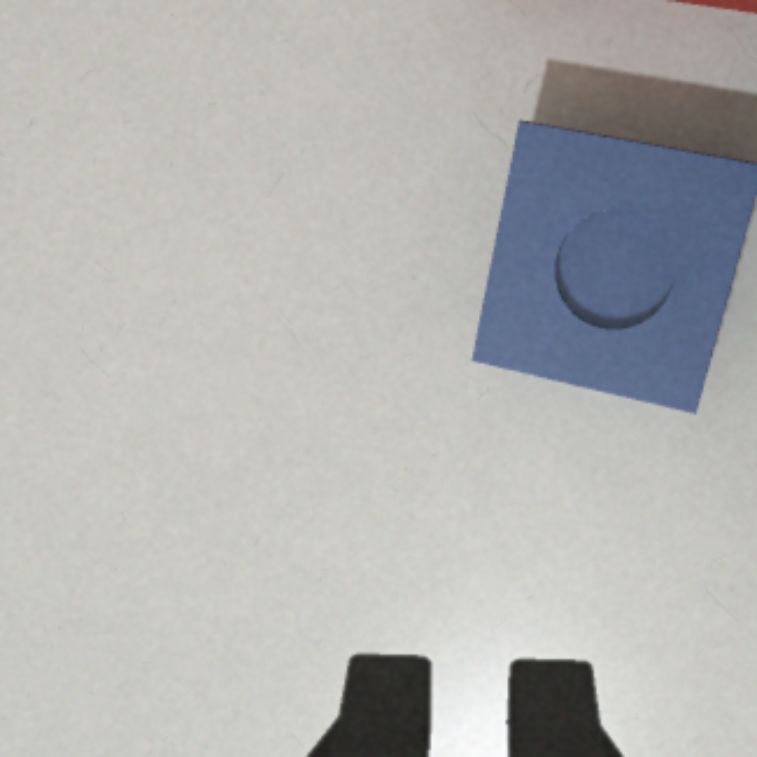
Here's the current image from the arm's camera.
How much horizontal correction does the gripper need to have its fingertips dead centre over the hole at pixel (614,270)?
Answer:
1.6 inches.
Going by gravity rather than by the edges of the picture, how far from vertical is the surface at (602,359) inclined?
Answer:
90°.
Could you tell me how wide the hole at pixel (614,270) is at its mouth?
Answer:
1.3 inches.
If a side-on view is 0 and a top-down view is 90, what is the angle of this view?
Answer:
68°.
